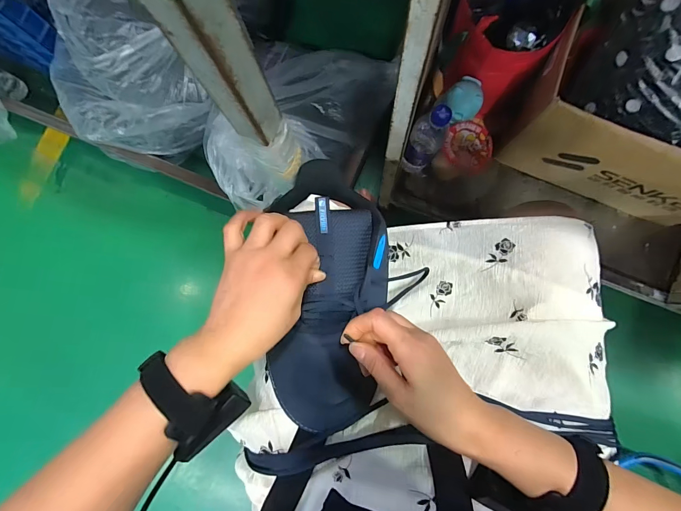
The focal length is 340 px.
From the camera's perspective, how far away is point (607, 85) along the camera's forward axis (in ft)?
1.770

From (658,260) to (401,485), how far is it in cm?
77.0

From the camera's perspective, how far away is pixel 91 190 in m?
1.018

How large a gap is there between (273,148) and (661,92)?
1.820ft

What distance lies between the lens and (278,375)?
0.378 metres

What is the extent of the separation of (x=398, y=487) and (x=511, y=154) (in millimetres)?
645

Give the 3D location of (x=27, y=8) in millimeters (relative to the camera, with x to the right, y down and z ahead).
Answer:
(-697, -550, 768)

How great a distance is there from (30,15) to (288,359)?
1.005 meters

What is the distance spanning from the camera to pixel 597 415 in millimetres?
354

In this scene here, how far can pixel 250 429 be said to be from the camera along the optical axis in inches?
14.85

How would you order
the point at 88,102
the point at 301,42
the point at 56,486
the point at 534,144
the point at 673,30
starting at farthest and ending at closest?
the point at 301,42 → the point at 88,102 → the point at 534,144 → the point at 673,30 → the point at 56,486

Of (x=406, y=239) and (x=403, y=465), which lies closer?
(x=403, y=465)

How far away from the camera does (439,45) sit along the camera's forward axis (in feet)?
2.150

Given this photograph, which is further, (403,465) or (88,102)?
(88,102)

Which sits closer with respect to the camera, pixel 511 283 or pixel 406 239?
pixel 511 283

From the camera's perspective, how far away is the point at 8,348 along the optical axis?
1431 mm

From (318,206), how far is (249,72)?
6.07 inches

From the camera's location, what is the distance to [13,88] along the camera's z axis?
0.994 m

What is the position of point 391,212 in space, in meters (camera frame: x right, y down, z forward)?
(0.133, -0.112, 0.894)

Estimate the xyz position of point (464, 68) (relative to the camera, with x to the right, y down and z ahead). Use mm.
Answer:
(216, -327, 601)

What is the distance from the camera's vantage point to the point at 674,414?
2.711ft

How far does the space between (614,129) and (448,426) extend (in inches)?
20.69

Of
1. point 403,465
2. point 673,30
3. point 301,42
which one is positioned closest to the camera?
point 403,465
